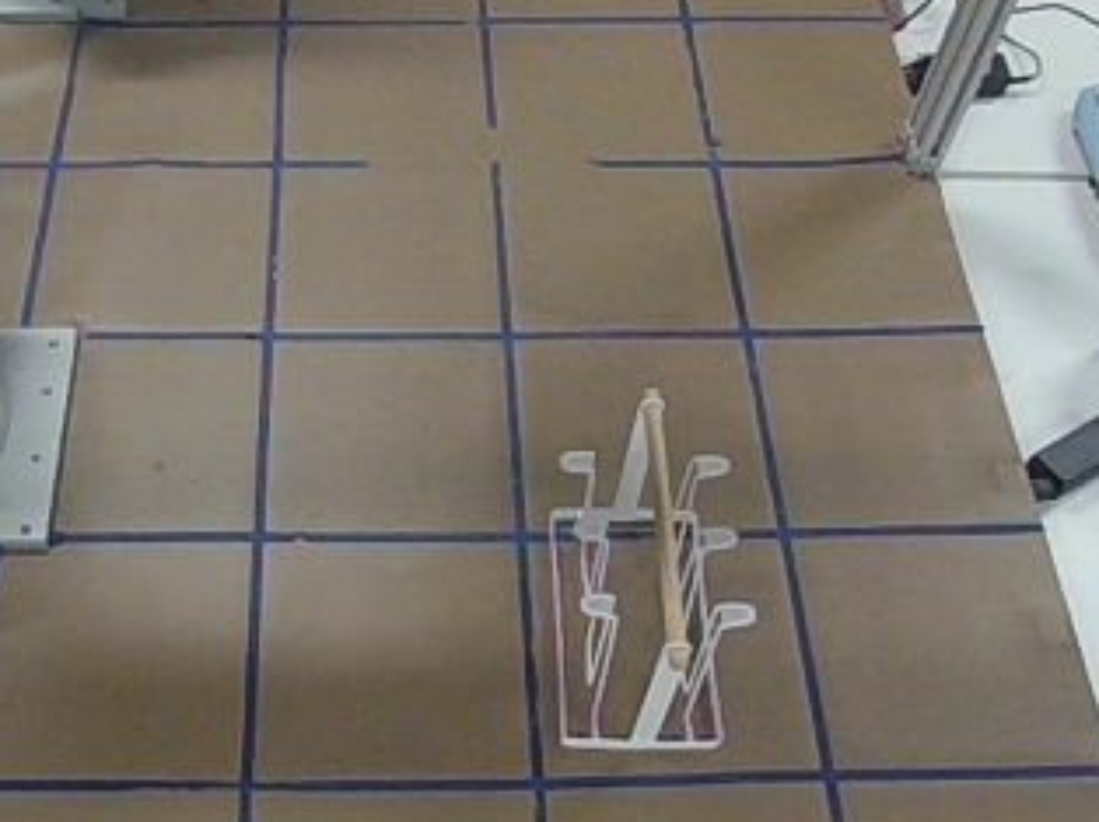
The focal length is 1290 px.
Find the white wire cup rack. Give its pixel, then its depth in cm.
(638, 638), 111.2 cm
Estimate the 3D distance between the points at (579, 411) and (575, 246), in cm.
21.5
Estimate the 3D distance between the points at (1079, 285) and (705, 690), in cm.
73.0
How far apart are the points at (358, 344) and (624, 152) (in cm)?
40.3
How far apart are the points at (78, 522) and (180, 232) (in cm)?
36.9
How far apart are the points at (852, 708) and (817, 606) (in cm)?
10.0
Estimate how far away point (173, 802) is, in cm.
105.4
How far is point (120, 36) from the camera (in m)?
1.519
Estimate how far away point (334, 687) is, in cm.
110.5
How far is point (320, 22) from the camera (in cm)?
154.5
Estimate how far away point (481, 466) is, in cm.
121.9
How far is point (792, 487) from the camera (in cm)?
120.2
